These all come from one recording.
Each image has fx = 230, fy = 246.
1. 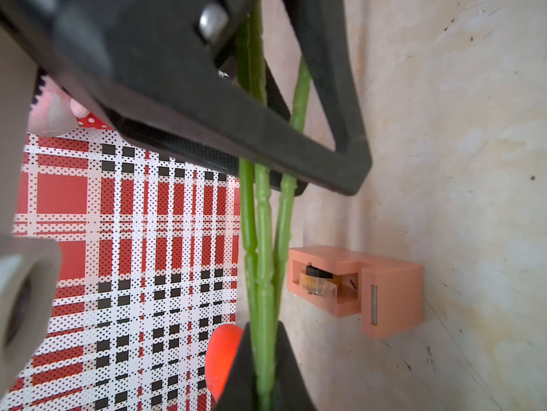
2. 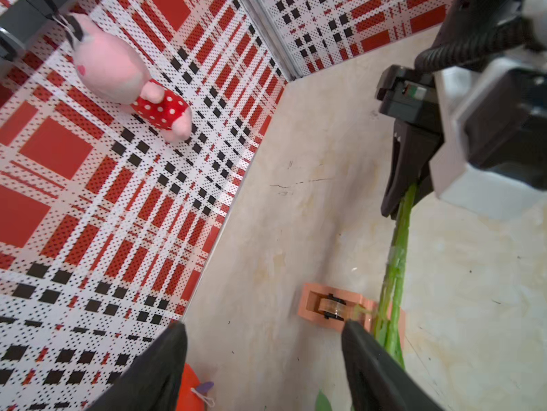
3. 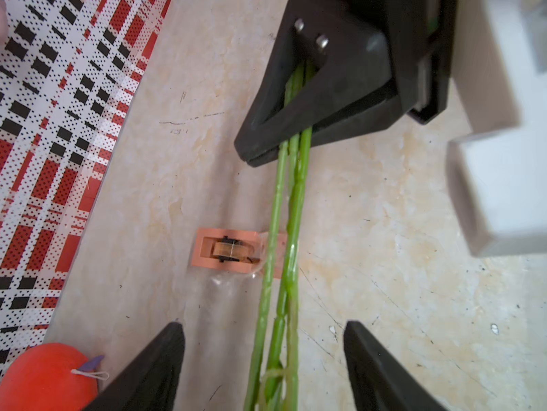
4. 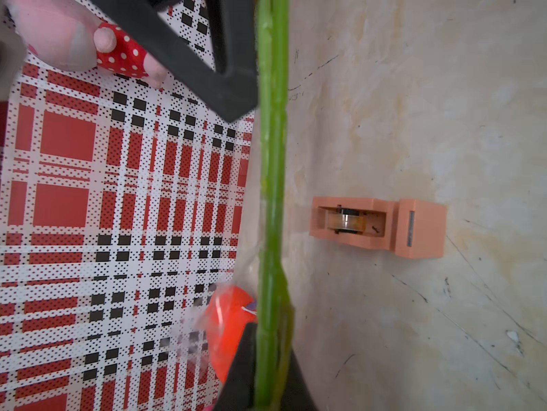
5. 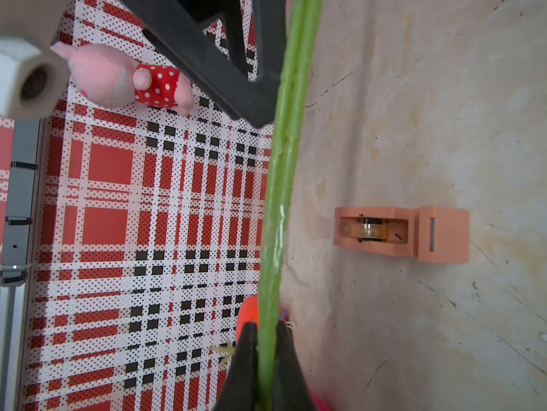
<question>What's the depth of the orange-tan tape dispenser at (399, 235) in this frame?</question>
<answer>The estimated depth of the orange-tan tape dispenser at (399, 235) from the camera is 244 mm.</answer>
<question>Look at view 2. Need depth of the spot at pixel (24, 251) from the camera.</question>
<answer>The range from the camera to the spot at pixel (24, 251) is 333 mm.</answer>
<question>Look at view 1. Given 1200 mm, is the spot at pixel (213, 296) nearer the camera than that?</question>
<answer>yes</answer>
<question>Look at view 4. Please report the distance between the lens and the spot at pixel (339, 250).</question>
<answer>The camera sees the spot at pixel (339, 250) at a depth of 306 mm.</answer>
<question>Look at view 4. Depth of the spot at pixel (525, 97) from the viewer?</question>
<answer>The spot at pixel (525, 97) lies at roughly 178 mm from the camera.</answer>
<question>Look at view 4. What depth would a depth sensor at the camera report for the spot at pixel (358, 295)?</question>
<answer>Relative to the camera, the spot at pixel (358, 295) sits at a depth of 277 mm.</answer>
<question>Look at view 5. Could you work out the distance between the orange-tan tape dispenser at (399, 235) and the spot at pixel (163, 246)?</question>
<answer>The distance of the orange-tan tape dispenser at (399, 235) from the spot at pixel (163, 246) is about 457 mm.</answer>
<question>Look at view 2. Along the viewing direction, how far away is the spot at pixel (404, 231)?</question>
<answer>From where the picture was taken, the spot at pixel (404, 231) is about 170 mm away.</answer>
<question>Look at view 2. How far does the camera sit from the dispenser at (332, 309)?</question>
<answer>The dispenser at (332, 309) sits 278 mm from the camera.</answer>
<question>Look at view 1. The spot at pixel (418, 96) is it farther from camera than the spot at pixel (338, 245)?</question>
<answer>no</answer>
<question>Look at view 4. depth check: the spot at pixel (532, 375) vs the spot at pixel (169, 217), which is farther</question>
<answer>Seen from the camera, of the spot at pixel (532, 375) and the spot at pixel (169, 217) the further one is the spot at pixel (169, 217).</answer>
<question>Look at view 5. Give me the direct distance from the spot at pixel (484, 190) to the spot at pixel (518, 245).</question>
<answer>The vector from the spot at pixel (484, 190) to the spot at pixel (518, 245) has a length of 47 mm.</answer>
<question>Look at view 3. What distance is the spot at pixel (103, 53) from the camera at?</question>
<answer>Seen from the camera, the spot at pixel (103, 53) lies at a depth of 458 mm.</answer>
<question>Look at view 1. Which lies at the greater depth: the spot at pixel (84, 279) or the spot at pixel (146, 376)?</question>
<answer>From the camera's viewpoint, the farther of the spot at pixel (84, 279) and the spot at pixel (146, 376) is the spot at pixel (146, 376).</answer>
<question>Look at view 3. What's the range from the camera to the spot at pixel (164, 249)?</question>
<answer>Relative to the camera, the spot at pixel (164, 249) sits at a depth of 350 mm.</answer>
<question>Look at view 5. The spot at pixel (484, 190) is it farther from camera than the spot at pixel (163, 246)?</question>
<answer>no</answer>
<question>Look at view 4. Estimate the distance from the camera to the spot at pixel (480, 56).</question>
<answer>The distance from the camera to the spot at pixel (480, 56) comes out to 202 mm.</answer>
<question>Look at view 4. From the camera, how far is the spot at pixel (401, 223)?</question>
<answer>By my estimate, the spot at pixel (401, 223) is 187 mm from the camera.</answer>
